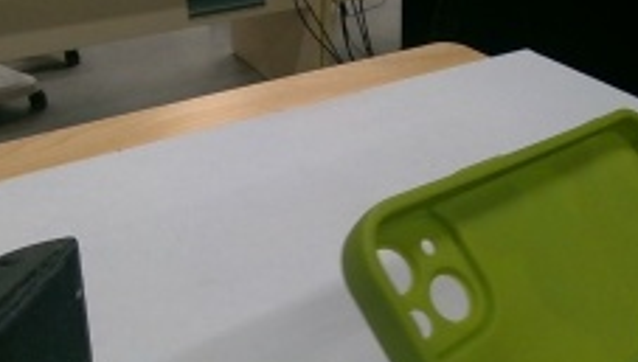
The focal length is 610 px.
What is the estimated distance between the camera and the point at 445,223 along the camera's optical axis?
0.530 feet

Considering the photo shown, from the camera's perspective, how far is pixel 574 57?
1.31 metres

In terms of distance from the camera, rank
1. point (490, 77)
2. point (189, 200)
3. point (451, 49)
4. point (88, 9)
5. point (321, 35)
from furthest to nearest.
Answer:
point (321, 35)
point (88, 9)
point (451, 49)
point (490, 77)
point (189, 200)

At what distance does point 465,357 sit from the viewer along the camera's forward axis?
0.14 meters

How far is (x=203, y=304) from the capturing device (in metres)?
0.30

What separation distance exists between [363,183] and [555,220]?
217 millimetres

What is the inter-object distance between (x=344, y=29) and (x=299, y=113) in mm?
1336

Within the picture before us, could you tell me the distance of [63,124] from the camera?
5.800 ft

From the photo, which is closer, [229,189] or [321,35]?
[229,189]

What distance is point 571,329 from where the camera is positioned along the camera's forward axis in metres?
0.17

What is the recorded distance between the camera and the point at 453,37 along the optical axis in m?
1.50

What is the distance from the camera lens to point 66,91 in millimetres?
1960

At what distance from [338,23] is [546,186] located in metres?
1.61

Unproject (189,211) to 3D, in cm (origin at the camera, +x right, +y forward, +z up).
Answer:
(-7.9, 37.1, -1.9)

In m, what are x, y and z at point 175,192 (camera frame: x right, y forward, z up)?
(-0.092, 0.388, -0.008)

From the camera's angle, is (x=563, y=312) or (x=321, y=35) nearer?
(x=563, y=312)

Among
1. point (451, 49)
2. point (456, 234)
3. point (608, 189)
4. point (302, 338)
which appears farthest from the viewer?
point (451, 49)

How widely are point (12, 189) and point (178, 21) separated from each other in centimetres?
120.5

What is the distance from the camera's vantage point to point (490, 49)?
152.4cm

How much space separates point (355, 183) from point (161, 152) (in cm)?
13.9

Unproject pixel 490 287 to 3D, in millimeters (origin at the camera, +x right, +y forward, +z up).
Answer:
(45, 160, -28)

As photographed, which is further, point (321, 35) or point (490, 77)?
point (321, 35)

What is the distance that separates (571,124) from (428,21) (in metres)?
1.09
